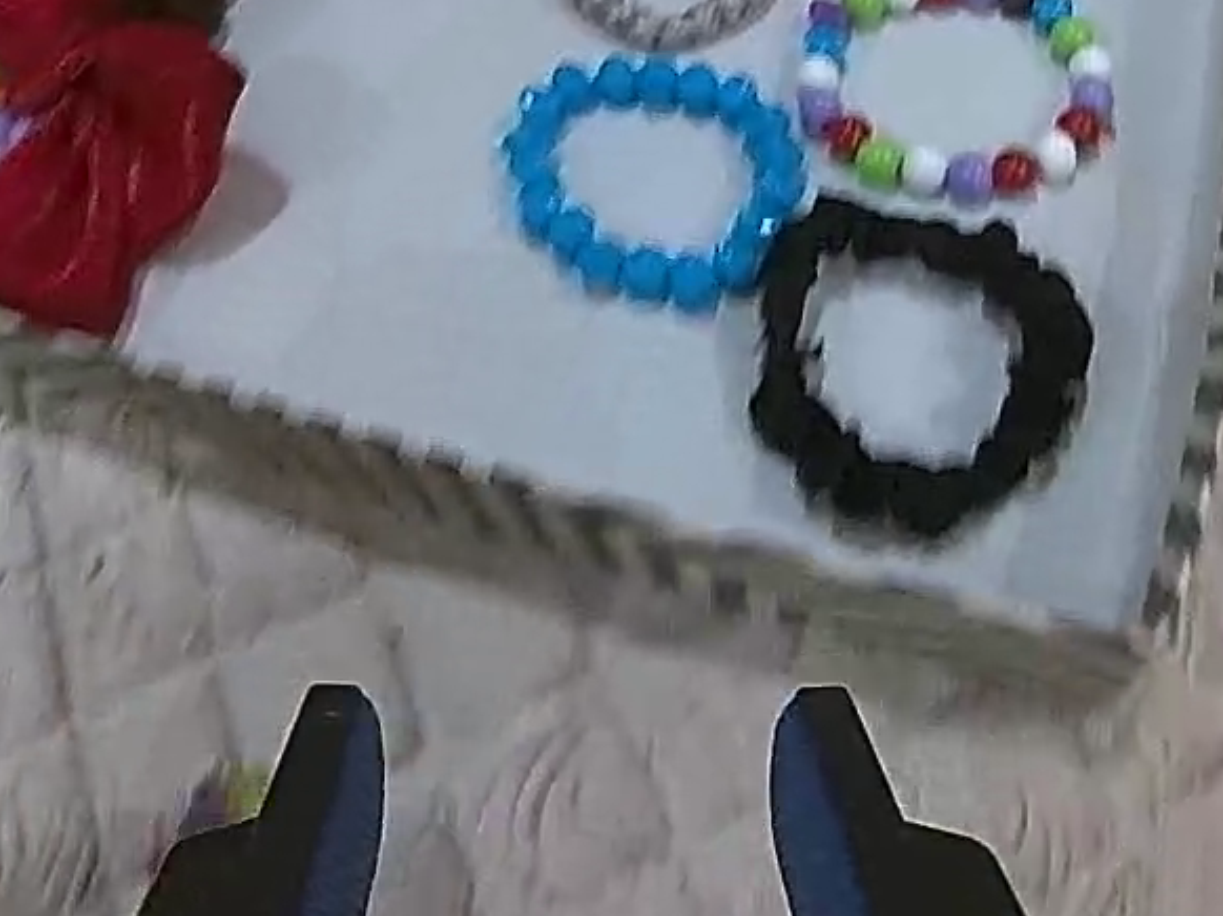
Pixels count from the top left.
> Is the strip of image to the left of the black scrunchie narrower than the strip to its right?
no
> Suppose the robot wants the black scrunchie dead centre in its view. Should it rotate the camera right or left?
right
